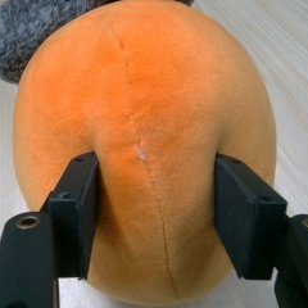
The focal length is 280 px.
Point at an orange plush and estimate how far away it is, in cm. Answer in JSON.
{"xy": [144, 84], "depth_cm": 8.7}
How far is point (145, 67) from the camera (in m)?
0.088
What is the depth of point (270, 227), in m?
0.068
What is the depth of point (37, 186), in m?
0.101
